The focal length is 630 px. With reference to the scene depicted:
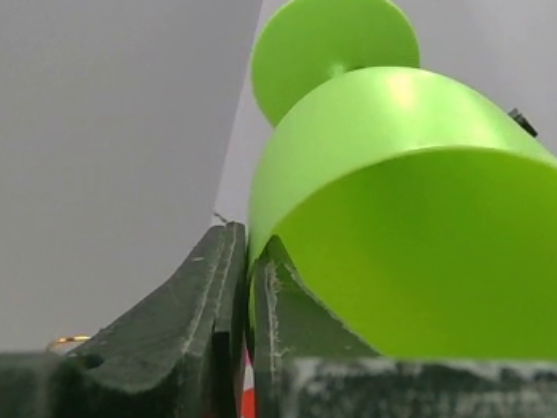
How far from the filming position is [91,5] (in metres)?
0.73

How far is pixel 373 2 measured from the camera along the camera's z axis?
255mm

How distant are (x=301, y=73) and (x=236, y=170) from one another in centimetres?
80.7

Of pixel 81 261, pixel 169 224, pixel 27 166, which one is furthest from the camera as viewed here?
pixel 169 224

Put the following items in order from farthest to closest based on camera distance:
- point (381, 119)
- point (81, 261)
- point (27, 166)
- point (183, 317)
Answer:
point (81, 261)
point (27, 166)
point (381, 119)
point (183, 317)

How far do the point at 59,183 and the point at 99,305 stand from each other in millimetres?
225

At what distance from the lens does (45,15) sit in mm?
687

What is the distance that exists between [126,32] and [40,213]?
0.26 m

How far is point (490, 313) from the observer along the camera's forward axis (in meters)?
0.15

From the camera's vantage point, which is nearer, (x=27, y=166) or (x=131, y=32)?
(x=27, y=166)

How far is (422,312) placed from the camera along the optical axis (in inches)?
6.07

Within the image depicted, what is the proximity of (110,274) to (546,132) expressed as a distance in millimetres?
652

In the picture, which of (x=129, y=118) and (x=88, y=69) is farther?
(x=129, y=118)

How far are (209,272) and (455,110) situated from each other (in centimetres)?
6.8

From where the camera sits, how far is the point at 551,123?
33.31 inches

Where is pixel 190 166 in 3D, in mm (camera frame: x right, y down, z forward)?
(-142, -70, 998)

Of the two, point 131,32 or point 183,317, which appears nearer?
point 183,317

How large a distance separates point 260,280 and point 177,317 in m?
0.02

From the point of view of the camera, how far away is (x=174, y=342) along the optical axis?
8.1 centimetres

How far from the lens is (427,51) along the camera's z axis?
2.985 feet

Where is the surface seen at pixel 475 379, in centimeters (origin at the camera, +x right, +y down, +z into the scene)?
(1.1, 0.9, 3.4)

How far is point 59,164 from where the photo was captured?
778 mm

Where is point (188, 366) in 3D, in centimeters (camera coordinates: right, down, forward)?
(-1.0, 1.8, 7.3)
